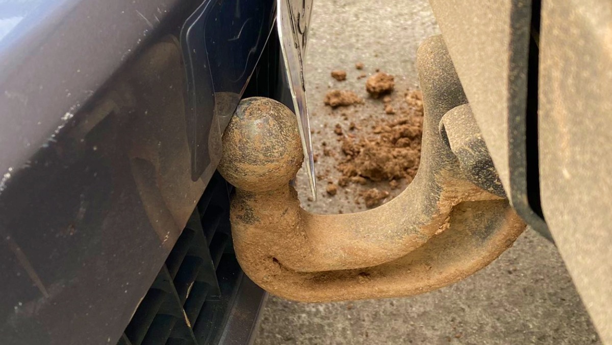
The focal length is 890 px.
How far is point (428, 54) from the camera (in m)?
0.534
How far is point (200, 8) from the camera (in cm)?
44.6
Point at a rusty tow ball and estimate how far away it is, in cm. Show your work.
Location: (380, 235)
Edge pixels: (230, 217), (502, 193)
Size in pixels = √((502 − 230)² + (217 − 193)²) = 273 px
Physical size ≈ 17.0 cm
Distance = focal length × physical size ÷ size in pixels = 890 × 17.0 ÷ 273 = 55.4 cm
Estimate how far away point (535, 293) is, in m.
0.719
